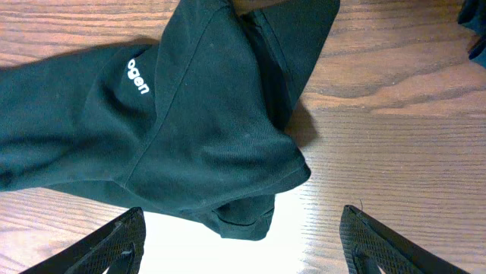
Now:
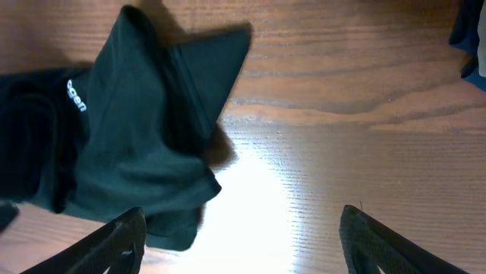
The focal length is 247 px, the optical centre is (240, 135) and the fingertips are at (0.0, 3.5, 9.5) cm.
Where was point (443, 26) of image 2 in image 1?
[450, 4]
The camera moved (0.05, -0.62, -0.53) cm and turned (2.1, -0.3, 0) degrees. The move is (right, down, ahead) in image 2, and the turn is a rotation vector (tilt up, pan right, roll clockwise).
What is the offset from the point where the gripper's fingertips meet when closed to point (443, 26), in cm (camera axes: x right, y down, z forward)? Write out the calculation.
In image 1: (450, 4)
Lens distortion: small
With the camera's turn undone = (450, 4) rotated by (-2.1, 0.3, 0) degrees = (448, 15)
Disparity in y = 15 − 26 = -11 px
Pixels from centre = 15 − 135 = -120 px
Depth = (focal length × move down − pixels from centre × move ahead) ÷ disparity = (247 × (-0.62) − (-120) × (-0.53)) ÷ (-11) = (-153.14 − 63.6) ÷ (-11) = -216.74 ÷ (-11) = 19.7 cm
Right of the camera ≈ 16.3 cm
Down from the camera ≈ -8.8 cm
Offset = (right, down, depth) − fingertips = (16.3, -8.8, 19.7) − (0.0, 3.5, 9.5) = (16.3, -12.3, 10.2) cm
If I closed now, would that point be between the fingertips? no
